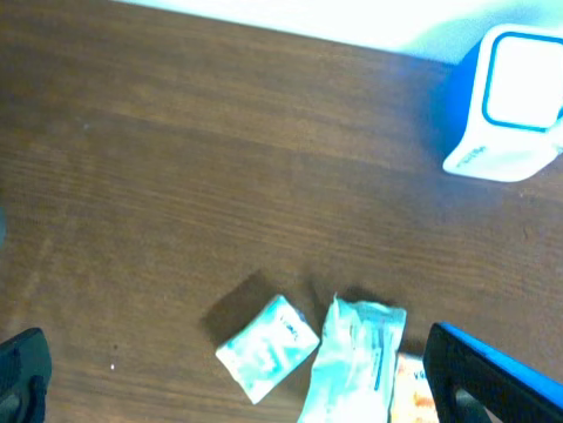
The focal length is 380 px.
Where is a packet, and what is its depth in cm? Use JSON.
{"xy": [269, 348], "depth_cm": 31.7}
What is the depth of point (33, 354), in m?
0.089
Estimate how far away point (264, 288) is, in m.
0.362
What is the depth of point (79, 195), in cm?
38.1
